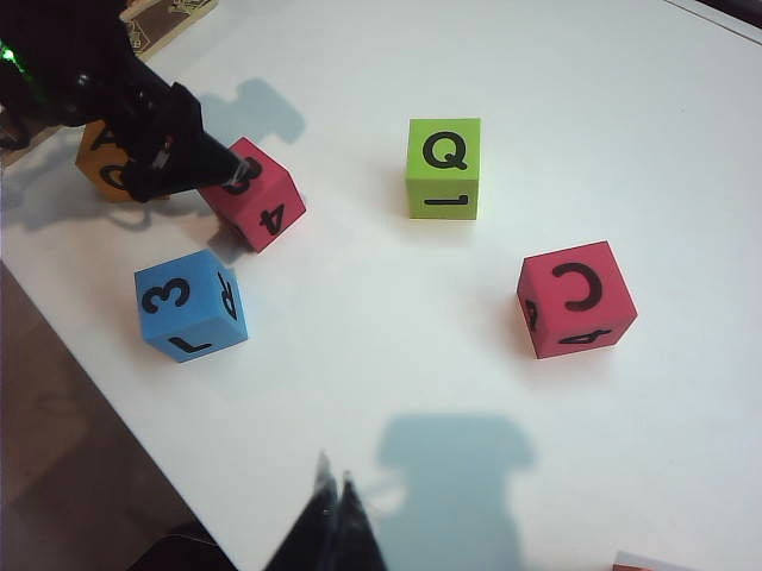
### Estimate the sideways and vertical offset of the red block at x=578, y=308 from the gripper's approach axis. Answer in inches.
4.5 in right; 3.7 in down

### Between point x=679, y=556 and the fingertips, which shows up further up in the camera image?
the fingertips

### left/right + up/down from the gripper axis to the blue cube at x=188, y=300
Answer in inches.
4.8 in left; 4.1 in down

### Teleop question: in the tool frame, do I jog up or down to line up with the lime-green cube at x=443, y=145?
down

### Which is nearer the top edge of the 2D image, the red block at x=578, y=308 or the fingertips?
the red block at x=578, y=308

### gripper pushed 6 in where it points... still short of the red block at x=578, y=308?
yes

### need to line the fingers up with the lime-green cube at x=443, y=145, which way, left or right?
right

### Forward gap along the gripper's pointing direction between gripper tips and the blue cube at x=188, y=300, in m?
around 0.220 m

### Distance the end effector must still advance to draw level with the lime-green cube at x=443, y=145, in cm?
around 30.5 cm

